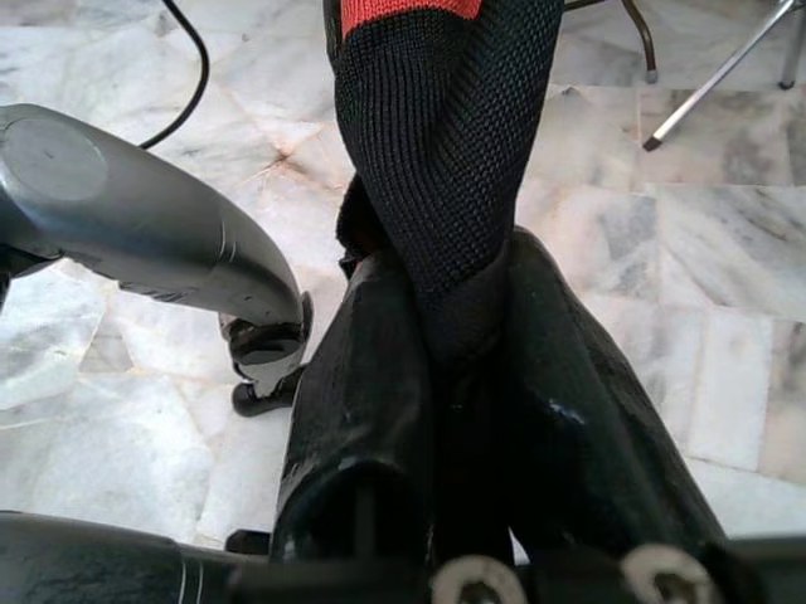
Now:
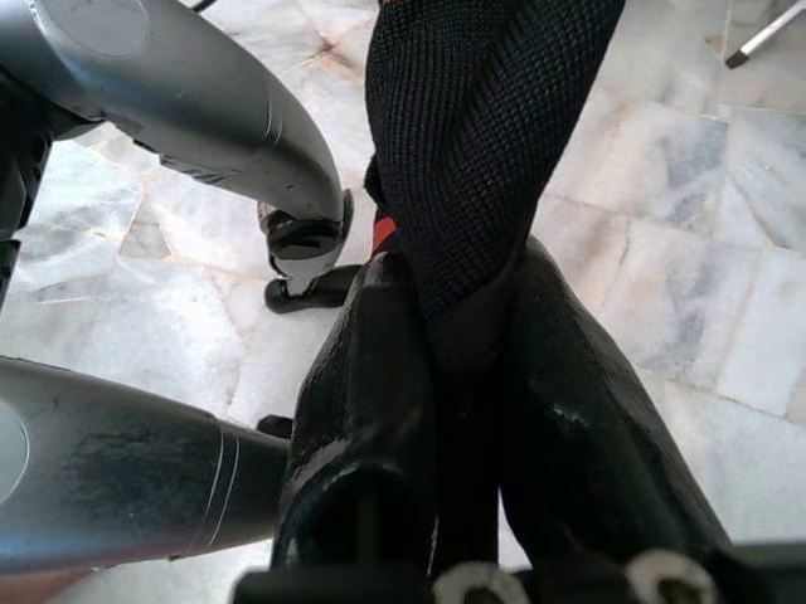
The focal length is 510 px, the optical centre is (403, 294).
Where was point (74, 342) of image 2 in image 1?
[30, 469]
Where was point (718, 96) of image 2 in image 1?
[642, 175]
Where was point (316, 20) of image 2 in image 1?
[271, 134]
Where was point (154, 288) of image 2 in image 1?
[117, 403]
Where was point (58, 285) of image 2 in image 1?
[14, 408]
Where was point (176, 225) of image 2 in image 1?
[140, 336]
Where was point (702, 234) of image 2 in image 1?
[649, 300]
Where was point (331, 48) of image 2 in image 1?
[286, 158]
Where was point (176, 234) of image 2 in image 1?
[140, 346]
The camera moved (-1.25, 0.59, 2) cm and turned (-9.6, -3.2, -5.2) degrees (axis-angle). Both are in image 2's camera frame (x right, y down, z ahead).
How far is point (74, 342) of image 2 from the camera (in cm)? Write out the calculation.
Same point in image 1: (30, 469)
Lens distortion: small
With the camera's turn undone = (30, 469) rotated by (9.6, 3.2, 5.2) degrees = (75, 343)
Parallax in x = 75 − 74 = 1 px, too small to triangulate
Estimated depth ≈ 88.2 cm
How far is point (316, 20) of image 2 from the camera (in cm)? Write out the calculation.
Same point in image 1: (271, 134)
Lens distortion: small
With the camera's turn undone = (271, 134) rotated by (9.6, 3.2, 5.2) degrees = (313, 26)
Parallax in y = 26 − 20 = 6 px, too small to triangulate
Estimated depth ≈ 107.6 cm
